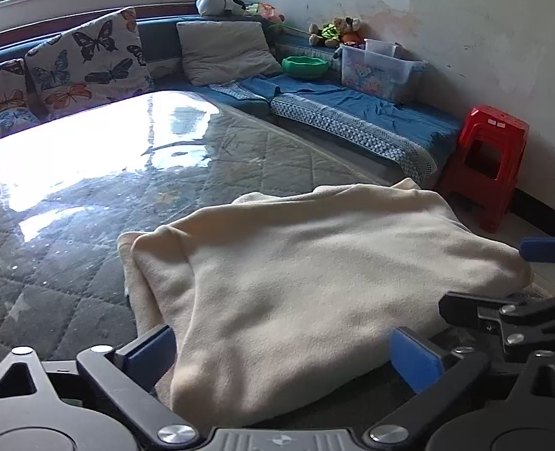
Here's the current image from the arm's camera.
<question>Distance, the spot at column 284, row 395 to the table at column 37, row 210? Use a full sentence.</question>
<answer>The spot at column 284, row 395 and the table at column 37, row 210 are 286 millimetres apart.</answer>
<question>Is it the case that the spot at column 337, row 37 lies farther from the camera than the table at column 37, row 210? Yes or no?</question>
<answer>Yes</answer>
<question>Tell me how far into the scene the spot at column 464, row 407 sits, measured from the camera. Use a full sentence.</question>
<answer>Along the camera's viewing axis, the spot at column 464, row 407 is 70 millimetres out.</answer>
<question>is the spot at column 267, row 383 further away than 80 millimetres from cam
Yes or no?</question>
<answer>Yes</answer>
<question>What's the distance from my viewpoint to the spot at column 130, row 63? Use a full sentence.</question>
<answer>The spot at column 130, row 63 is at a depth of 1661 millimetres.</answer>
